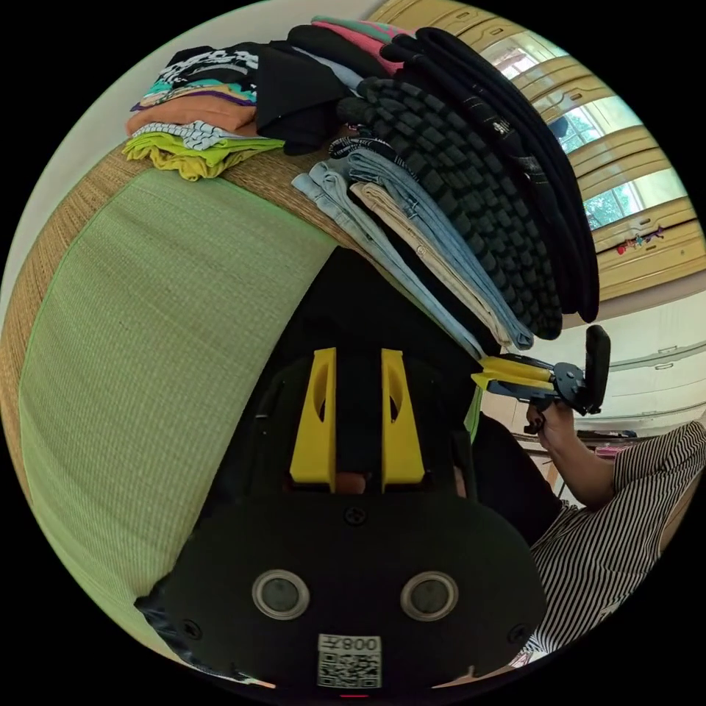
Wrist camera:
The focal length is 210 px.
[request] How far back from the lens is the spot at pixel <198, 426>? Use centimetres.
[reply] Somewhere near 16.0 centimetres.
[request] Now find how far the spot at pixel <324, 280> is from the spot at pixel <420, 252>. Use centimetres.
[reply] Estimated: 13.0 centimetres.
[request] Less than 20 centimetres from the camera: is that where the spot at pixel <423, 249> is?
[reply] Nope.
